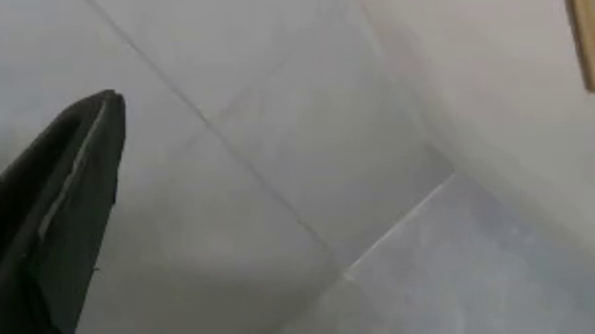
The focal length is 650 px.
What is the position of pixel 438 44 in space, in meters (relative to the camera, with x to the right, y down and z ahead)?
(0.140, -0.122, 0.635)

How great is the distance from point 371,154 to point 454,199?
0.618 ft

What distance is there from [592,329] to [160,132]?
0.590 meters

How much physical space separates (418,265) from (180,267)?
35.5cm

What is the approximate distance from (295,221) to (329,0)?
32.0cm

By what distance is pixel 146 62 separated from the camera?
66.8cm

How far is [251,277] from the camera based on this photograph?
923 millimetres

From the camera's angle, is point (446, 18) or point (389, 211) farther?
point (389, 211)

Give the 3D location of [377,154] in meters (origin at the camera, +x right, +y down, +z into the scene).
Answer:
(0.112, -0.019, 0.913)

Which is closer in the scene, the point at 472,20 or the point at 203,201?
the point at 472,20

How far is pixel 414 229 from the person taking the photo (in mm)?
1010

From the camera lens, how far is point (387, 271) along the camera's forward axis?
99.2 cm

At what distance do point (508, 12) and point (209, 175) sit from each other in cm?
44.0

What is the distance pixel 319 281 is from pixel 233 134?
12.65 inches

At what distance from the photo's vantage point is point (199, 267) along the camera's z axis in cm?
87.0

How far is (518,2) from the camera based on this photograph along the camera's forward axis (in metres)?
0.443

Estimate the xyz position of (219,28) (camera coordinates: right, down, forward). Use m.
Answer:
(-0.083, -0.148, 0.687)

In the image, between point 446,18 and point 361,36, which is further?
point 361,36

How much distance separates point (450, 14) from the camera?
556mm

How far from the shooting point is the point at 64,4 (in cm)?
60.0

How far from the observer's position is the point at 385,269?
995mm
